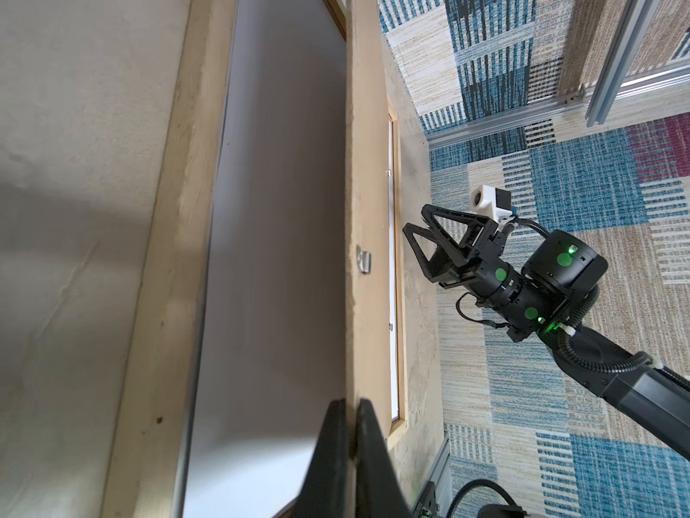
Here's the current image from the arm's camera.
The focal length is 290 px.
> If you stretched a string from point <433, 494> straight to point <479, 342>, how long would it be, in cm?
Straight line: 32.6 cm.
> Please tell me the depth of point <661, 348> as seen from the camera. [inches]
About 21.4 in.
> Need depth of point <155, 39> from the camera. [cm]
About 14.4 cm from the camera.
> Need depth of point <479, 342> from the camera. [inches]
The depth is 27.3 in.
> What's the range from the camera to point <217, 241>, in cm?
16.4 cm, roughly.
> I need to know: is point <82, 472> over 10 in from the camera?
no
